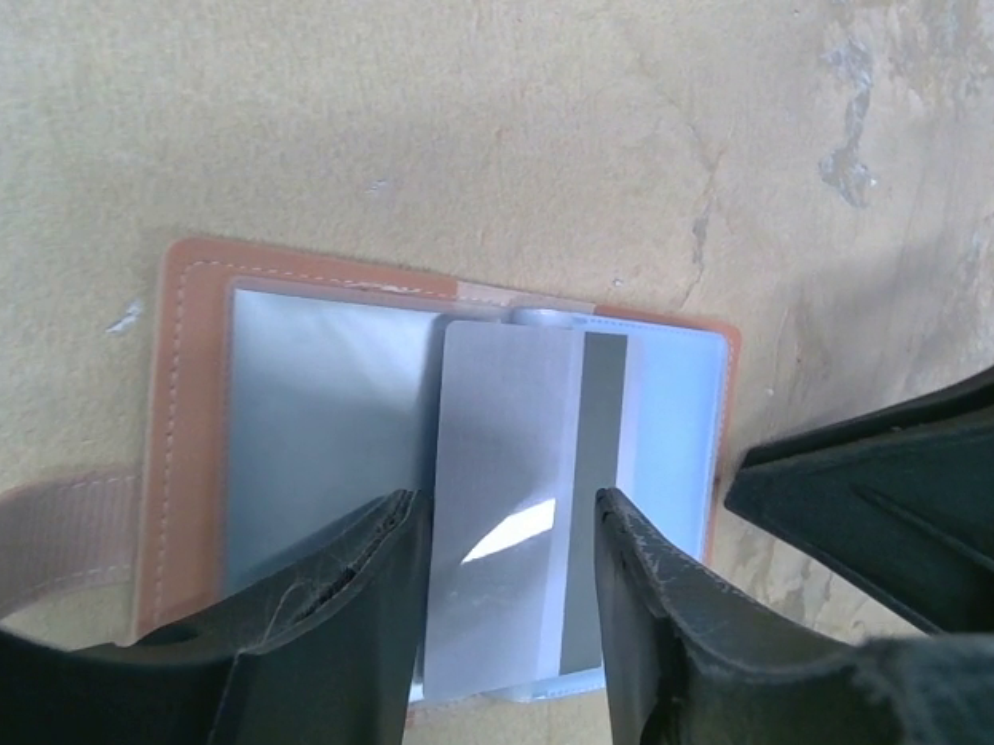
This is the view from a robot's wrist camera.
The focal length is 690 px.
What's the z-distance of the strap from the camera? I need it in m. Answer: 0.117 m, roughly.
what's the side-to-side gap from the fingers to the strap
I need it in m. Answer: Around 0.080 m to the left.
